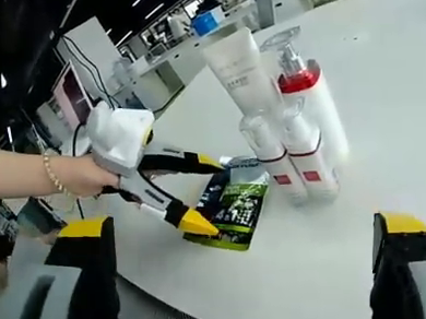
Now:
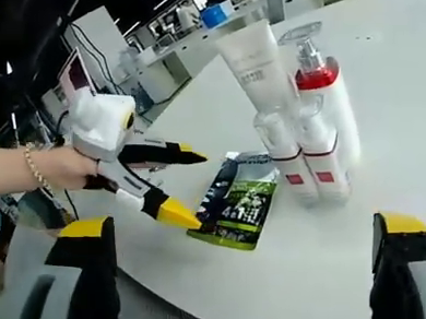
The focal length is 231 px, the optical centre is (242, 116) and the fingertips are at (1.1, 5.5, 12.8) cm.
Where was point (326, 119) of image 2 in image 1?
[308, 119]
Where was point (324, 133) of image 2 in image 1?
[307, 133]
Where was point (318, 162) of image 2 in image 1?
[303, 161]
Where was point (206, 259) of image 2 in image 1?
[202, 261]
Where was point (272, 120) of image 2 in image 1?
[256, 123]
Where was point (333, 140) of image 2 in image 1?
[317, 139]
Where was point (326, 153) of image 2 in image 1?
[310, 152]
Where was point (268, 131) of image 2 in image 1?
[253, 134]
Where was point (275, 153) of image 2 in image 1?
[261, 155]
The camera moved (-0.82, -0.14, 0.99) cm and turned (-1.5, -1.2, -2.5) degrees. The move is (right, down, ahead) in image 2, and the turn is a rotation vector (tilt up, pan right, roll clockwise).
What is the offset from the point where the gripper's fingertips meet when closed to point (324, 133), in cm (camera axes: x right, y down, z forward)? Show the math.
In image 1: (307, 133)
Lens distortion: too large to triangulate
Depth by eye ≈ 17.2 cm
Right of the camera ≈ 6.5 cm
Down from the camera ≈ 1.3 cm
Offset = (right, down, depth) − fingertips = (6.5, 1.3, 17.2) − (1.1, 5.5, 12.8) = (5.4, -4.2, 4.4) cm
Between the fingers? no
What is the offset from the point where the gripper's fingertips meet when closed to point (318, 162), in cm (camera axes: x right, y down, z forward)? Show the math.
In image 1: (303, 161)
Lens distortion: too large to triangulate
Depth by eye ≈ 18.5 cm
Right of the camera ≈ 6.4 cm
Down from the camera ≈ 3.9 cm
Offset = (right, down, depth) − fingertips = (6.4, 3.9, 18.5) − (1.1, 5.5, 12.8) = (5.3, -1.6, 5.7) cm
Between the fingers? no
